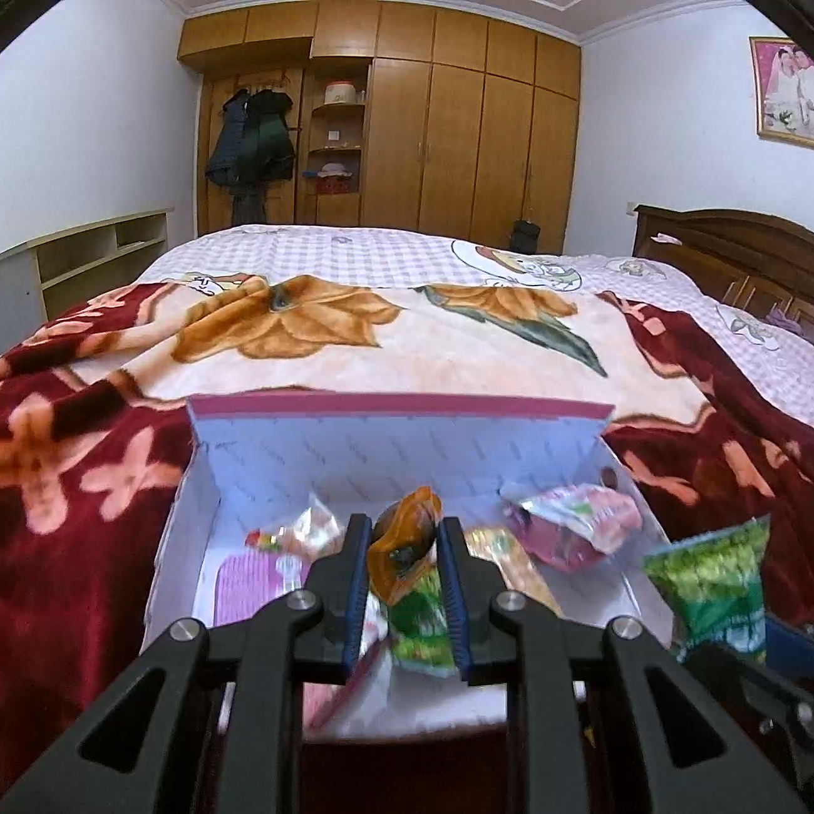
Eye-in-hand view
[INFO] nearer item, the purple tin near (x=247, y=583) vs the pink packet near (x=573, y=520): purple tin
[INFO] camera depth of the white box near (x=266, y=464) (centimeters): 23.9
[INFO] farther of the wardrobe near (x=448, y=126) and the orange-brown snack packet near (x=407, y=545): wardrobe
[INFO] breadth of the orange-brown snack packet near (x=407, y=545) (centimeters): 1.8
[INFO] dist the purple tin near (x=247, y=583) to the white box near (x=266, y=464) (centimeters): 9.6
